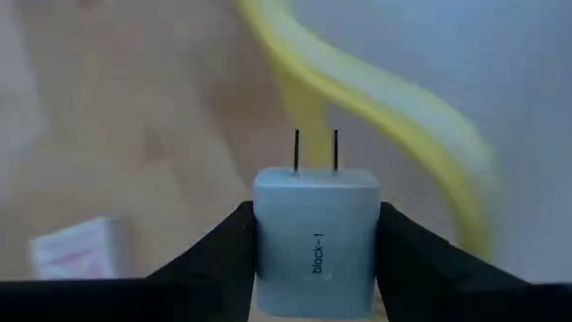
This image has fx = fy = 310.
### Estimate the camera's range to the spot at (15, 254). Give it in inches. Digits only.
9.7

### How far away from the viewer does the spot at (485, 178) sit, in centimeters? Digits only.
17.5

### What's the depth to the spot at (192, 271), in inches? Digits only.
2.4

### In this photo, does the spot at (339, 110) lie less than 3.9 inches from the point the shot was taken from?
No

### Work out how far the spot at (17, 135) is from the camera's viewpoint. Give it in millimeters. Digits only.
266

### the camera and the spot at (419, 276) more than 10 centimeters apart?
No

